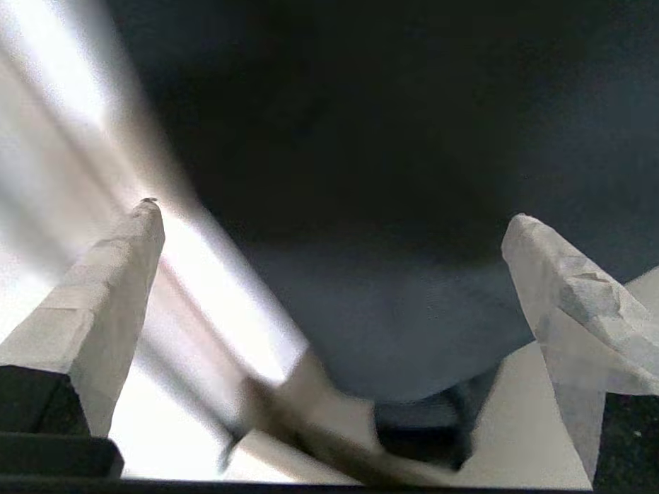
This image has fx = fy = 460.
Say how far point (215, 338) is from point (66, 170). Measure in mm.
101
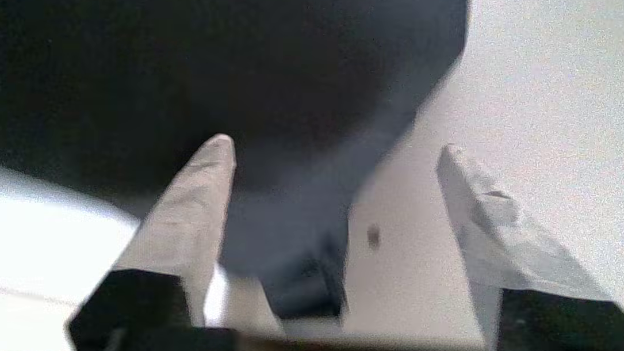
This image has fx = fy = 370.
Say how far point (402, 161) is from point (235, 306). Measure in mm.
167
